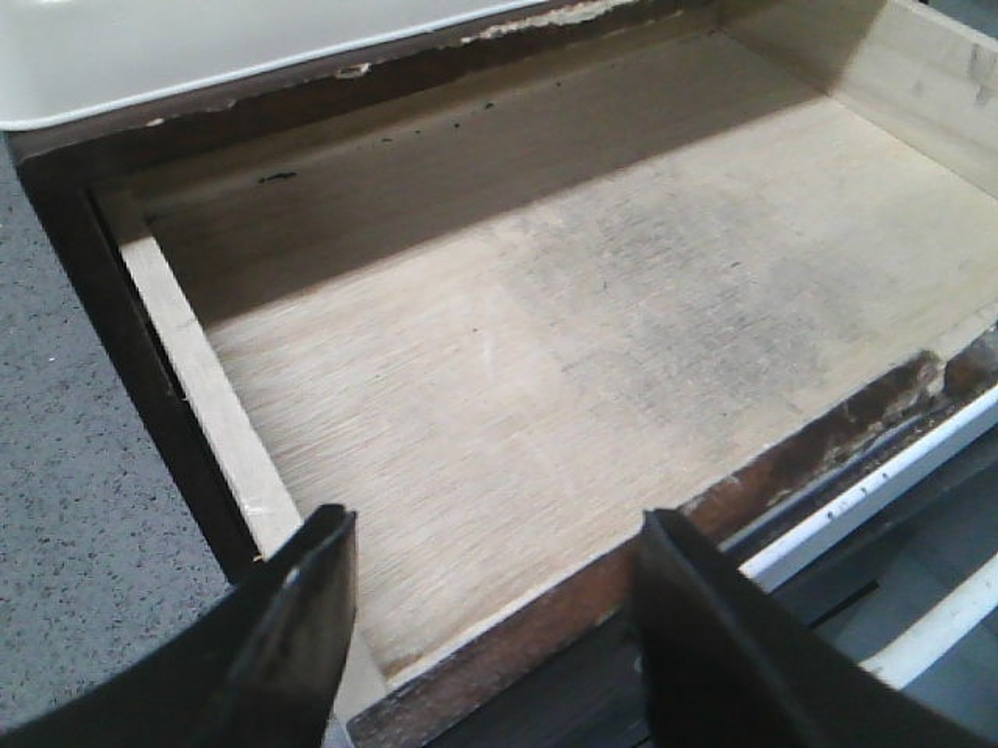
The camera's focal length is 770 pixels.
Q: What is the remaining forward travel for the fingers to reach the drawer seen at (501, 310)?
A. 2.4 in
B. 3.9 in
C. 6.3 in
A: C. 6.3 in
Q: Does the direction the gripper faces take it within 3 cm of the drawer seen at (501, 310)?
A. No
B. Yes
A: B. Yes
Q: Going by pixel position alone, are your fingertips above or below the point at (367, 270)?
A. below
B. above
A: A. below
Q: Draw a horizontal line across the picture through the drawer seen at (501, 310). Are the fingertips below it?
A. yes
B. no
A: A. yes
